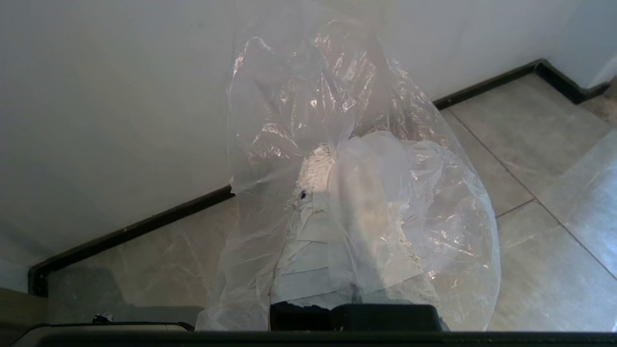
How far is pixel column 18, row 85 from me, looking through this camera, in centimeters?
45.3 centimeters
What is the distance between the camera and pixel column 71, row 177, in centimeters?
61.2 centimeters
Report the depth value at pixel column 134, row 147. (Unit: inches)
24.4 inches
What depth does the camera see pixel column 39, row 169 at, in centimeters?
57.0 centimeters
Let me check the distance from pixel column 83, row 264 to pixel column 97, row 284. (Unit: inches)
2.9 inches
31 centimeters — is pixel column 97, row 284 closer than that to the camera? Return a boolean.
False
